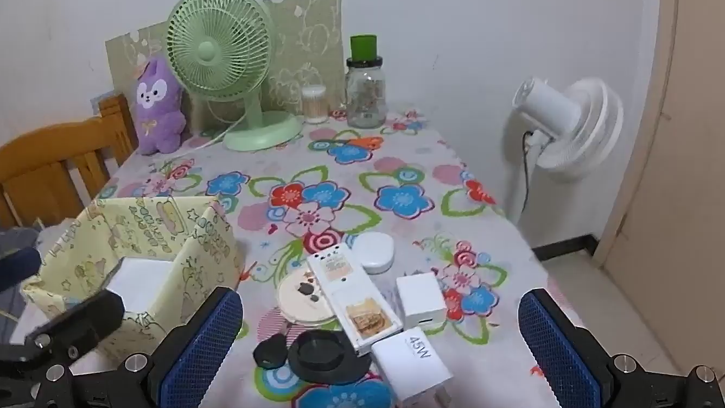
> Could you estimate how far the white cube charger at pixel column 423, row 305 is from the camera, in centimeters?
28.3 centimeters.
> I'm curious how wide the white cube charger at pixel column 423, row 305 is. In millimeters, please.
38 millimeters.
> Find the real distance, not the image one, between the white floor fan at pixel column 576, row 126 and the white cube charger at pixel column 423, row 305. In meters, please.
0.632 meters.
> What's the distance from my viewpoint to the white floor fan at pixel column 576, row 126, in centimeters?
67.4 centimeters.
